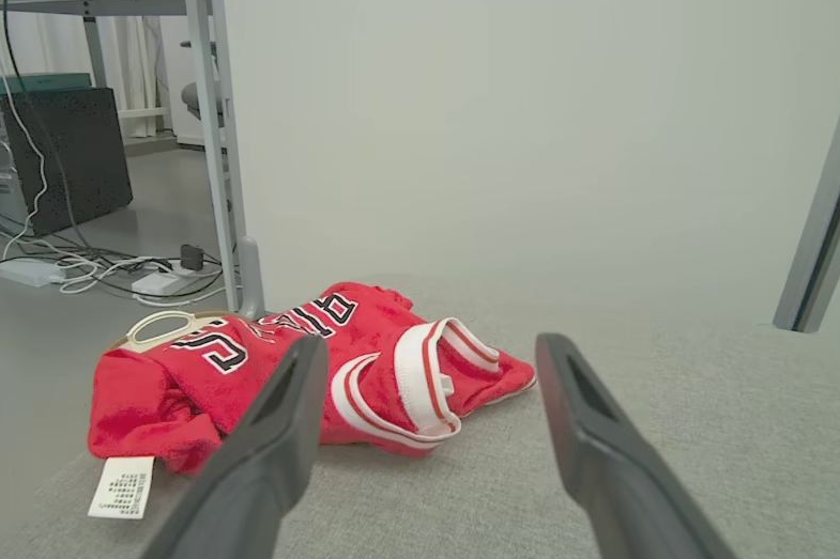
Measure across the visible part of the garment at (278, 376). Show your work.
Physical span ≈ 25.2 cm
Edge pixels: (94, 390), (516, 360)
Span in the image = √((516 − 94)² + (390 − 360)²) = 423 px
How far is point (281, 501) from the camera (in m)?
0.078
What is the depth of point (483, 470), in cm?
29.7
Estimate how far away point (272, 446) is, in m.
0.075
